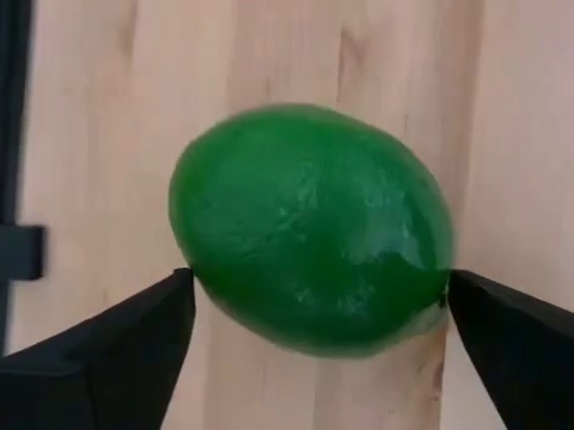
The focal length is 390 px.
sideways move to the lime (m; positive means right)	-0.006
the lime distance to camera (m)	0.085
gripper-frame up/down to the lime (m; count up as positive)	+0.025
